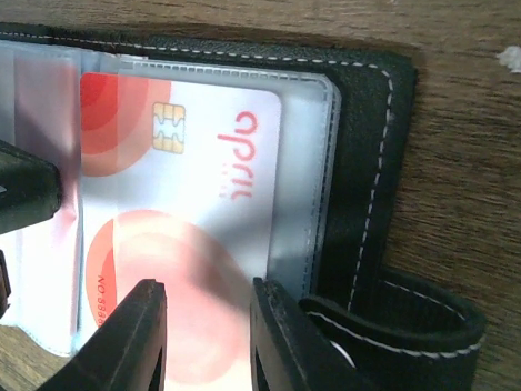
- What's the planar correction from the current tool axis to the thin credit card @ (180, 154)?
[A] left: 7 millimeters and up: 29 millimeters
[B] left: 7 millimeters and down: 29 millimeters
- A
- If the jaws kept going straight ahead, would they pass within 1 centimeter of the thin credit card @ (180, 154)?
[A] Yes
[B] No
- B
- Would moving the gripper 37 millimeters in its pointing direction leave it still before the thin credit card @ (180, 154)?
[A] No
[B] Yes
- A
